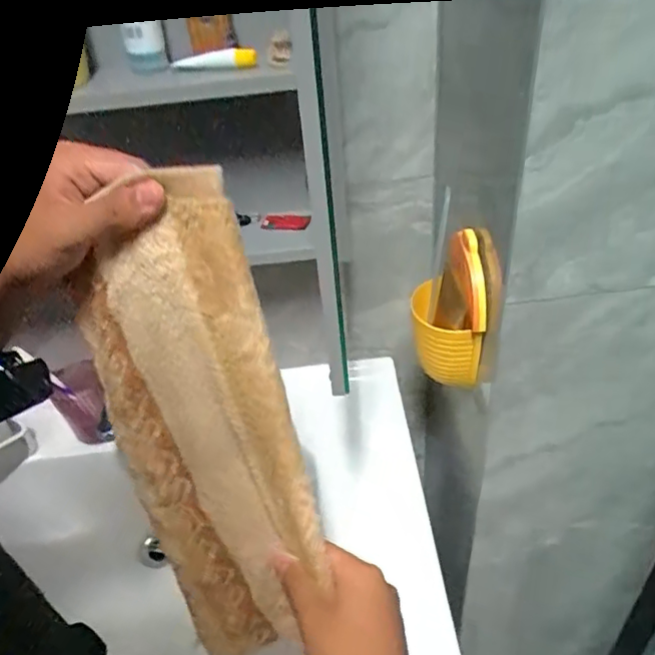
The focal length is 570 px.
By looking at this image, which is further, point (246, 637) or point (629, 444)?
point (629, 444)

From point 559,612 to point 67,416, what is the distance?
0.91m

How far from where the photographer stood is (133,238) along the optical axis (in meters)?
0.34

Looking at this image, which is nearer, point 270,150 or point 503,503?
point 270,150

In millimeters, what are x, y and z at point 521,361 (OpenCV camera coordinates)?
(215, 37, 632)

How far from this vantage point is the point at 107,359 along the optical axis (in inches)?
15.12

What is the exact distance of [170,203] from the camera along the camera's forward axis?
328 mm

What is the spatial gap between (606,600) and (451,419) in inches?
18.41

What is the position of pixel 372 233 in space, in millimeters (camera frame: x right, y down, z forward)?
(61, -128, 779)

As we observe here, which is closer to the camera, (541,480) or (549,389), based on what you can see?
(549,389)

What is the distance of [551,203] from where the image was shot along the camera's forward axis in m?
0.50

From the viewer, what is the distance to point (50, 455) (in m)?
0.92

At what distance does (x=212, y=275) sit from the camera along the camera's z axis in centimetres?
33.9

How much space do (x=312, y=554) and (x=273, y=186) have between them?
0.45m

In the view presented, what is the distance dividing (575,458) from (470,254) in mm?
313

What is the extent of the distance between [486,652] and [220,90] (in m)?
1.17

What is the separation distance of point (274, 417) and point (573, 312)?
1.202ft

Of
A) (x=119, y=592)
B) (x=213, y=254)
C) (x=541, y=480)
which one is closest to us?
(x=213, y=254)

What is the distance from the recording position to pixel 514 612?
106.2 cm

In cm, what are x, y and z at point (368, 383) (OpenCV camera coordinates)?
(6.8, 9.3, 95.0)

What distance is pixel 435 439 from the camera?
83.1cm

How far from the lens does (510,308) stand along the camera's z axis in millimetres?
579

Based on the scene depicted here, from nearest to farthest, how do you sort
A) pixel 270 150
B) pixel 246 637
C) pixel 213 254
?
pixel 213 254, pixel 246 637, pixel 270 150
